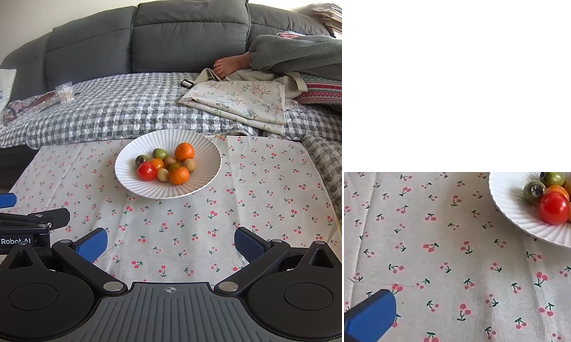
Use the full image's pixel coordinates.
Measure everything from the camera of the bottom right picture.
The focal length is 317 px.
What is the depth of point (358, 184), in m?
0.438
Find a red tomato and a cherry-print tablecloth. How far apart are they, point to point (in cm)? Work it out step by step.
Red tomato: pixel (554, 208), depth ≈ 34.7 cm
Cherry-print tablecloth: pixel (459, 273), depth ≈ 33.5 cm
Difference across the image ≈ 12.4 cm
Depth difference = 34.7 - 33.5 = 1.2 cm
Straight-line distance = sqrt(difference across the image^2 + depth difference^2) = sqrt(12.4^2 + 1.2^2) = 12.5 cm
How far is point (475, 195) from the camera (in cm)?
42.0
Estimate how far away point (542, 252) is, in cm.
35.4
